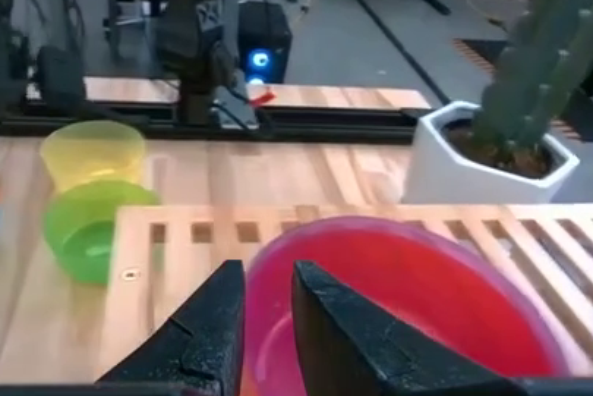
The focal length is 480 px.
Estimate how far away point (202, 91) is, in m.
0.639
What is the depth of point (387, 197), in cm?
61.0
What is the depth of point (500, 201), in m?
0.425
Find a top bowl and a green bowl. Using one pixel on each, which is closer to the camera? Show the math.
Top bowl: at (92, 150), depth ~ 59.4 cm
Green bowl: at (79, 220), depth ~ 50.8 cm
Comparison: 50.8 < 59.4
Answer: green bowl
